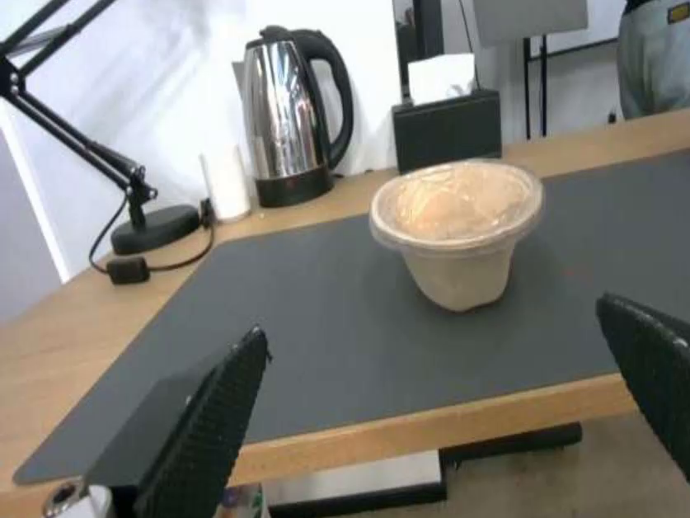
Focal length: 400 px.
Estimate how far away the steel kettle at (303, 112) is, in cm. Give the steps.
Physical span ≈ 19.5 cm
Edge pixels: (245, 119), (352, 107)
Apparent span = √((352 - 245)² + (119 - 107)²) = 108 px
Depth = focal length × physical span / apparent span = 400 × 19.5 / 108 = 72.2 cm
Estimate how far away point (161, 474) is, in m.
0.073
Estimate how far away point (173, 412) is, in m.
0.084
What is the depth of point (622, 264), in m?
0.348
